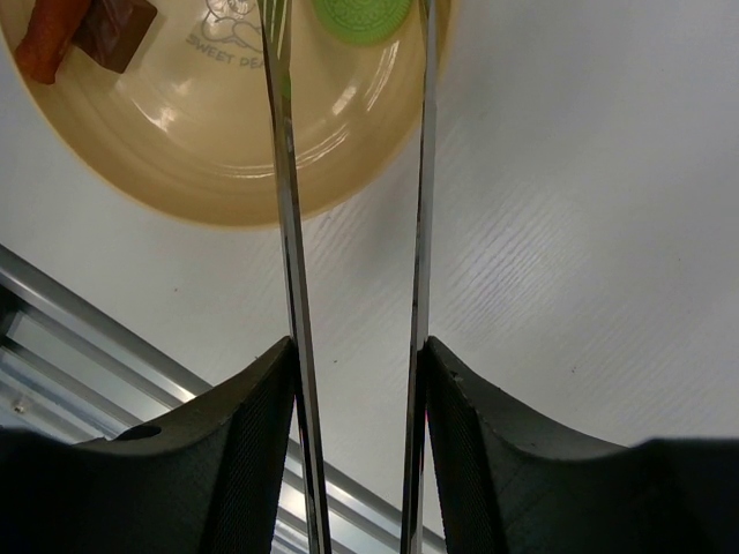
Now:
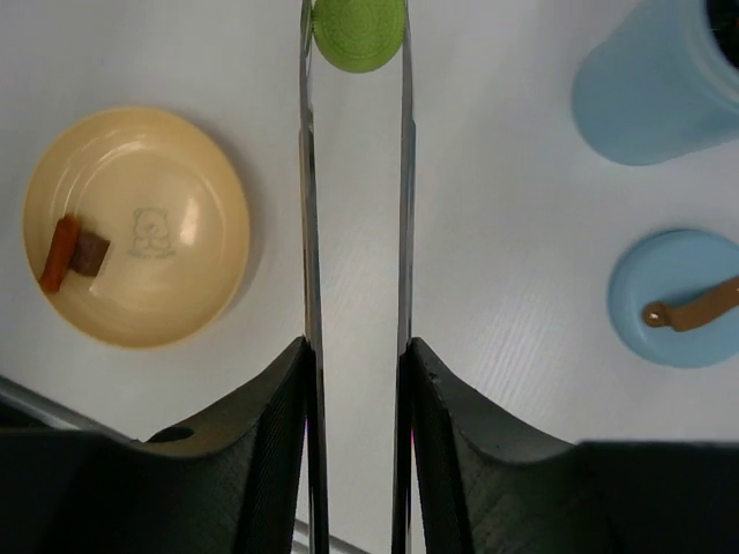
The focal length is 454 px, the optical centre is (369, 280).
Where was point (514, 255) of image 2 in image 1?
out of view
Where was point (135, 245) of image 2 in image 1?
[205, 28]
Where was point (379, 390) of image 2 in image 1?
[544, 361]
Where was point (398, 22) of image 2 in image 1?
out of view
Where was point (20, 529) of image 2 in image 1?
on the gripper
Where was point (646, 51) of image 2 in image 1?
out of view
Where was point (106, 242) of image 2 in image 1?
[151, 9]
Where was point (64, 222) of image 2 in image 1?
out of view
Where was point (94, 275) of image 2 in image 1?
[121, 68]
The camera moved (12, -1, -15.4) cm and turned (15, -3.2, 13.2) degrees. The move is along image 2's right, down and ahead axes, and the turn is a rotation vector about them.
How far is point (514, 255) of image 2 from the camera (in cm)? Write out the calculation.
In image 1: out of view, so can't triangulate
Depth ≈ 37.0 cm
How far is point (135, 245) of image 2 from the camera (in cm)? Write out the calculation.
In image 1: (205, 28)
Lens distortion: small
With the camera's turn undone = (205, 28) rotated by (-15, 3.2, -13.2) degrees = (212, 204)
Disparity in x = 212 - 135 = 77 px
Pixels from centre = 212 - 369 = -157 px
Depth = (focal length * move right - pixels from centre * move ahead) / disparity = (454 * 12 - (-157) * (-15.4)) / 77 = (5448 - 2417.8) / 77 = 3030.2 / 77 = 39.4 cm
